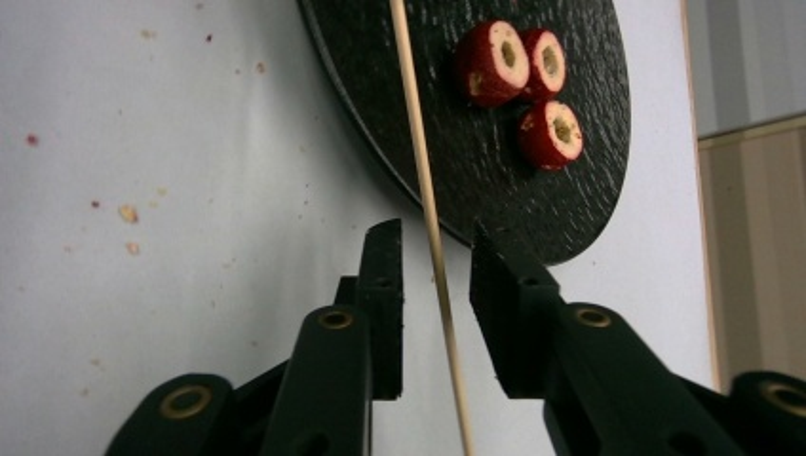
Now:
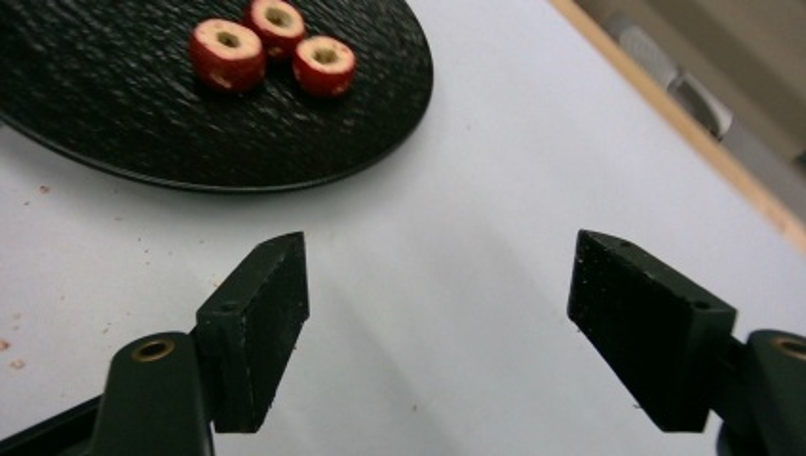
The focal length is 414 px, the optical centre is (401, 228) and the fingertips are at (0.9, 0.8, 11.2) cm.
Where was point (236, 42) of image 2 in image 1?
[511, 61]
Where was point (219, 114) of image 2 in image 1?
[446, 112]
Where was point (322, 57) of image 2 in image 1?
[557, 128]
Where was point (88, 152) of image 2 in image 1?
[344, 78]
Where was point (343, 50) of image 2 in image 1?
[576, 135]
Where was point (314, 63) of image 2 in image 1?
[552, 131]
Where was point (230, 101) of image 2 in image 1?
[459, 105]
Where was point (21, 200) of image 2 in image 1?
[235, 64]
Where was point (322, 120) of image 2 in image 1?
[516, 184]
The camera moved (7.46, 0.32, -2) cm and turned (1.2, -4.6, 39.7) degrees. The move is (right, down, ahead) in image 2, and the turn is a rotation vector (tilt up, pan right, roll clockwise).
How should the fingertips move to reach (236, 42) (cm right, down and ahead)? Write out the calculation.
Same point in image 1: (511, 61)
Lens distortion: small
Corrected for the turn = (511, 61) rotated by (-1.2, 4.6, -39.7) degrees = (412, 26)
Shift in x = 412 - 236 = 176 px
Pixels from centre = 412 - 401 = 11 px
Depth = (focal length * move right - pixels from centre * move ahead) / shift = (414 * 7.46 - 11 * (-2)) / 176 = (3088.44 - (-22)) / 176 = 3110.44 / 176 = 17.7 cm
Right of the camera ≈ -7.1 cm
Down from the camera ≈ -8.1 cm
From the fingertips = (right, down, depth) - fingertips = (-7.1, -8.1, 17.7) - (0.9, 0.8, 11.2) = (-8.0, -8.9, 6.5) cm
Between the fingers? no
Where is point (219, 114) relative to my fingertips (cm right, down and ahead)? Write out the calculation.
Same point in image 1: (446, 112)
Lens distortion: small
Corrected for the turn = (446, 112) rotated by (-1.2, 4.6, -39.7) degrees = (395, 107)
Shift in x = 395 - 219 = 176 px
Pixels from centre = 395 - 401 = -6 px
Depth = (focal length * move right - pixels from centre * move ahead) / shift = (414 * 7.46 - (-6) * (-2)) / 176 = (3088.44 - 12) / 176 = 3076.44 / 176 = 17.5 cm
Right of the camera = (x - centre x) * depth / focal length = (219 - 401) * 17.5 / 414 = -7.7 cm
Down from the camera = (y - centre y) * depth / focal length = (114 - 228) * 17.5 / 414 = -4.8 cm
From the fingertips = (right, down, depth) - fingertips = (-7.7, -4.8, 17.5) - (0.9, 0.8, 11.2) = (-8.6, -5.6, 6.3) cm
Between the fingers? no
